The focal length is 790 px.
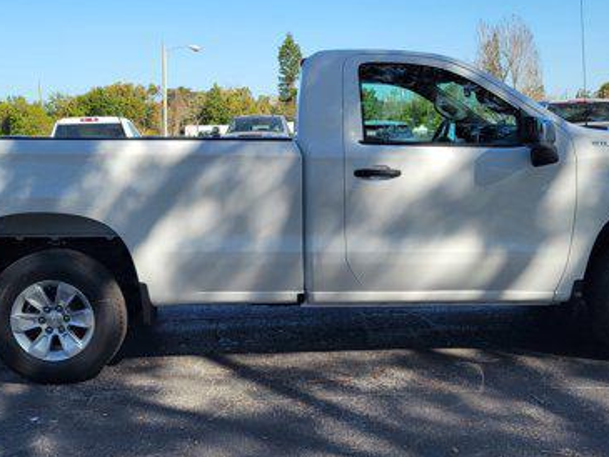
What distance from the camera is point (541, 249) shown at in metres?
5.04

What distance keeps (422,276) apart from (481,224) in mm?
494

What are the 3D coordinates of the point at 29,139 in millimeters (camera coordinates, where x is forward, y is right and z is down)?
(4875, -1701, -551)

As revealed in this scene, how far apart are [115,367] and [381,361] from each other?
1804mm

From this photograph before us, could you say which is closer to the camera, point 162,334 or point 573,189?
point 573,189

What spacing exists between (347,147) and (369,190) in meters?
0.30

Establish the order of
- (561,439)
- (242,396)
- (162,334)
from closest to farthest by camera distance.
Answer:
(561,439) < (242,396) < (162,334)

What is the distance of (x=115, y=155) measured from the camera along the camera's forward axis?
15.6 ft

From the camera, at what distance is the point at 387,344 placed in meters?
5.81

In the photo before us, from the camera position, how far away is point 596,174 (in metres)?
5.03

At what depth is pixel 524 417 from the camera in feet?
14.1

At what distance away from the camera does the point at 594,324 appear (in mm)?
5217

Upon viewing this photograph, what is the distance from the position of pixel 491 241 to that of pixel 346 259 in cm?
94

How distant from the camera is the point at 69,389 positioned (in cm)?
486

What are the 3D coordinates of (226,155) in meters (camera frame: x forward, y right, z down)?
(4.82, -0.48, -0.44)

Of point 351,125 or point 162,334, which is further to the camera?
point 162,334

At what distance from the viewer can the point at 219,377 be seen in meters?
5.05

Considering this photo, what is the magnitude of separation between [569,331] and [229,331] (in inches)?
105

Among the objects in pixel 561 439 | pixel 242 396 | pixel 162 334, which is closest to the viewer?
pixel 561 439

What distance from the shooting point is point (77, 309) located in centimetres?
493

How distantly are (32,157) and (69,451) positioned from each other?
5.89 feet

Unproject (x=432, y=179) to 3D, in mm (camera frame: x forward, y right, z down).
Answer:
(4951, 804, -307)

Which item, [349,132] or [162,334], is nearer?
[349,132]
